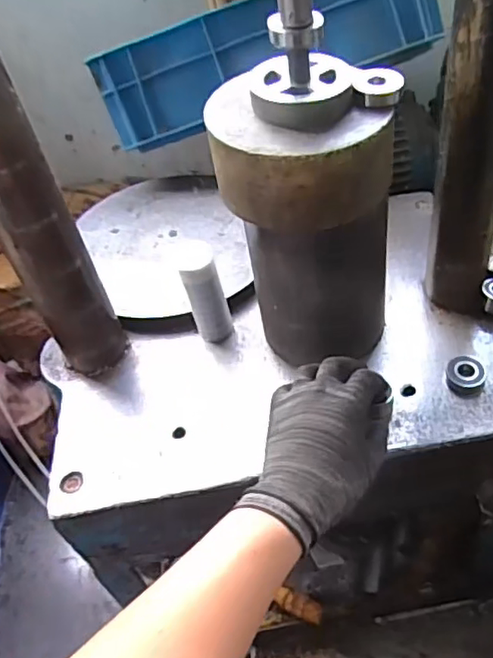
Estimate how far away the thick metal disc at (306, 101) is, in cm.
45.9
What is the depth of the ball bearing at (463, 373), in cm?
59.3
